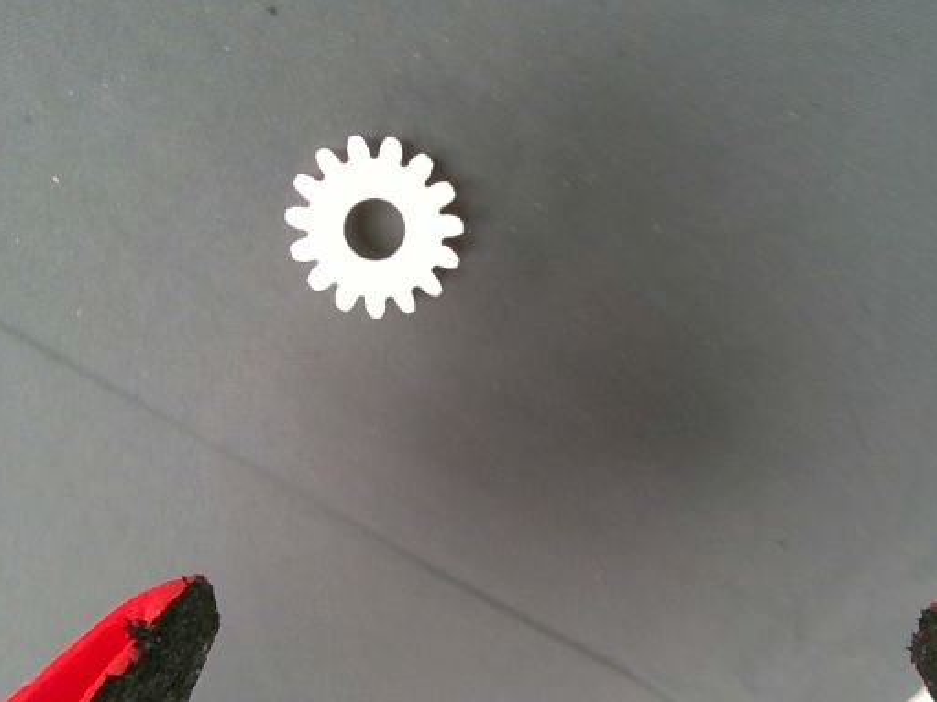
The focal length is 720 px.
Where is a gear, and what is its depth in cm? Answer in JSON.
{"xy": [365, 176], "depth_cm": 16.2}
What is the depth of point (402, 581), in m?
0.233
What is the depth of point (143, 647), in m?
0.077
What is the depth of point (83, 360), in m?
0.202
